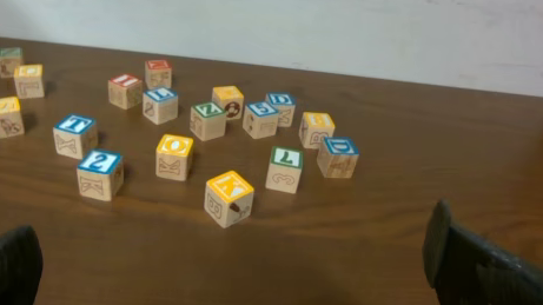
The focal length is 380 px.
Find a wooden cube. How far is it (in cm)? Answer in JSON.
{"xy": [100, 167], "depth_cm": 32.0}
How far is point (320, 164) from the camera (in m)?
0.394
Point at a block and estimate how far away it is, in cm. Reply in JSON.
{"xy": [229, 192], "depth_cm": 31.0}
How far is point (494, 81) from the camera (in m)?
0.621
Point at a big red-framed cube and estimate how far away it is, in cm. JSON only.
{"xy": [124, 86], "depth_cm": 44.7}
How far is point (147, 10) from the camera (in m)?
0.583
